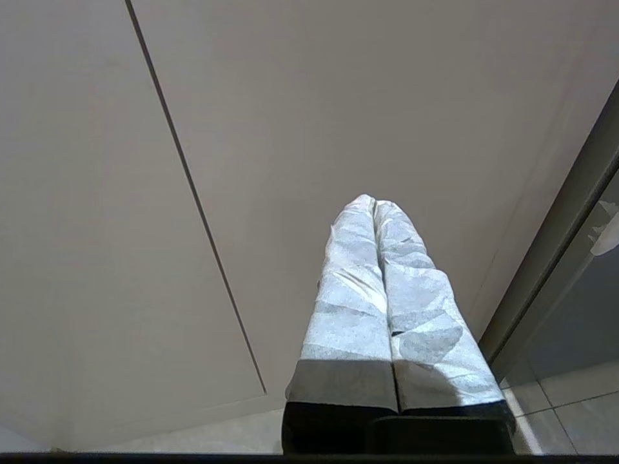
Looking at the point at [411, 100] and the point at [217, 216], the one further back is the point at [217, 216].
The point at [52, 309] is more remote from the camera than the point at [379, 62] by 20.0 cm.
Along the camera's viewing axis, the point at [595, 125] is 55.8 cm out.
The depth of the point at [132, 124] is 44.5 cm.
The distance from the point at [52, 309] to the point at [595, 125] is 82.3 cm.
